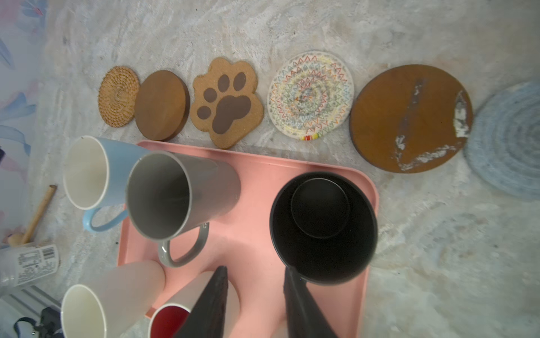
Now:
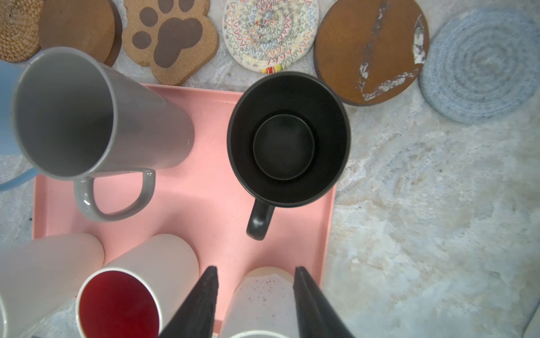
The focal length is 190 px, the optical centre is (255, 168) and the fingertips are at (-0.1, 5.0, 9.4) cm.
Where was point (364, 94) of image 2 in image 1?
[400, 164]
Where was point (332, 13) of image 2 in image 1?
[367, 89]
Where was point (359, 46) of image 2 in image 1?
[394, 120]
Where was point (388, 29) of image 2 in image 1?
[425, 104]
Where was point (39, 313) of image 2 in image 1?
[123, 326]
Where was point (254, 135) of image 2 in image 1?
[292, 195]
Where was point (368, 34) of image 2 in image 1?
[404, 109]
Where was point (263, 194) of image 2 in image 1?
[296, 264]
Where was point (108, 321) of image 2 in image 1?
out of view
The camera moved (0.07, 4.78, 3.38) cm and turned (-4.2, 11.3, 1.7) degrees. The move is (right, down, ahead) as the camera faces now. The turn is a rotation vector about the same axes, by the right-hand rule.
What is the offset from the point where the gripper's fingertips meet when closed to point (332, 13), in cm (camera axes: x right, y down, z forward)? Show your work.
Match in image 1: (367, 89)
Lens distortion: small
Without the rotation = (367, 89) rotated by (4.2, -11.3, -1.7) degrees = (322, 77)
Disparity in y = 77 - 13 = 64 px
Pixels from centre = 77 - 168 = -91 px
Depth = (focal length × move down - pixels from centre × move ahead) / disparity = (190 × 4.78 - (-91) × 3.38) / 64 = (908.2 - (-307.58)) / 64 = 1215.78 / 64 = 19.0 cm
Right of the camera ≈ 7.8 cm
Down from the camera ≈ -14.6 cm
From the fingertips = (right, down, depth) - fingertips = (7.8, -14.6, 19.0) - (-0.1, 5.0, 9.4) = (7.9, -19.6, 9.6) cm
Would closing now pinch that exact spot? no
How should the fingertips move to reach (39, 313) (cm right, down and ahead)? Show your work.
Match in image 1: (123, 326)
Lens distortion: small
Without the rotation = (123, 326) rotated by (4.2, -11.3, -1.7) degrees = (75, 333)
Disparity in x = 75 - 39 = 36 px
Pixels from centre = 75 - 255 = -180 px
Depth = (focal length × move right - pixels from centre × move ahead) / disparity = (190 × 0.07 - (-180) × 3.38) / 36 = (13.3 - (-608.4)) / 36 = 621.7 / 36 = 17.3 cm
Right of the camera ≈ -19.9 cm
Down from the camera ≈ 12.5 cm
From the fingertips = (right, down, depth) - fingertips = (-19.9, 12.5, 17.3) - (-0.1, 5.0, 9.4) = (-19.8, 7.5, 7.9) cm
Would closing now pinch that exact spot? no
